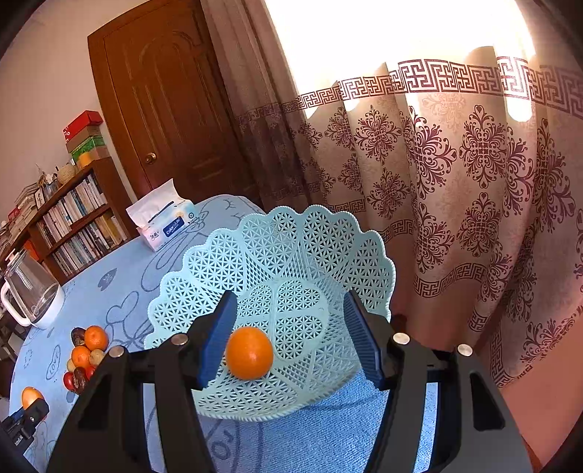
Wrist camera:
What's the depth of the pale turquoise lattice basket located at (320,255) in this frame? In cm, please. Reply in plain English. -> 23.8 cm.
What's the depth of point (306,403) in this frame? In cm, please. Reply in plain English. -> 9.7 cm.
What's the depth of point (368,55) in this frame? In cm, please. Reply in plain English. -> 37.5 cm.
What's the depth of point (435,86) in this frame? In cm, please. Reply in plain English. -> 20.9 cm.
